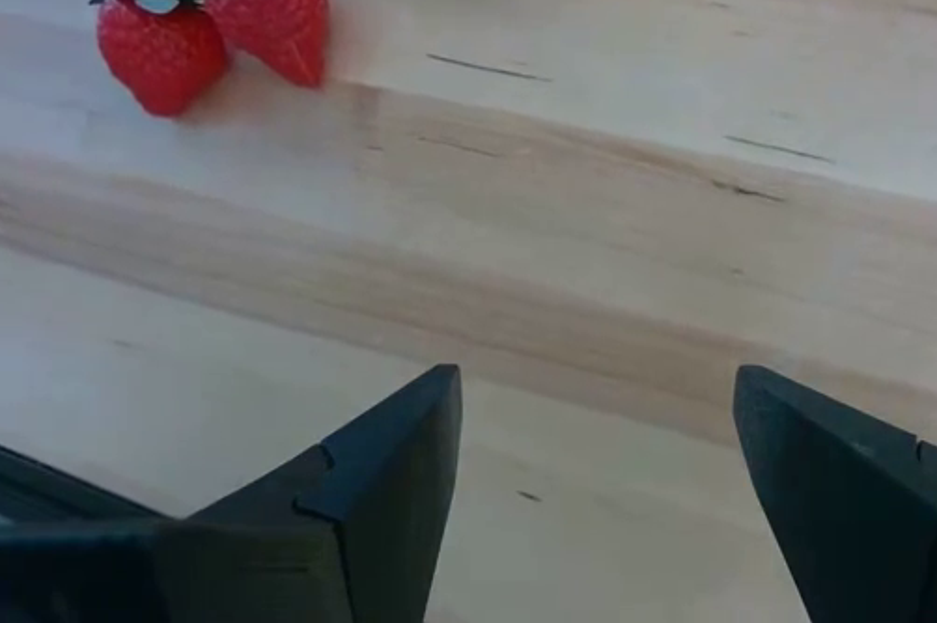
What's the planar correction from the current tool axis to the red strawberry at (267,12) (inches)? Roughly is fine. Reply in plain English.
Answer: Aligning the claw with the red strawberry at (267,12) in gripper coordinates takes 4 in to the left and 3 in up.
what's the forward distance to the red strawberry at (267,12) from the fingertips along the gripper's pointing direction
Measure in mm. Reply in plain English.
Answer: In the pointing direction, the distance still to close between the jaws and the red strawberry at (267,12) is 89 mm.
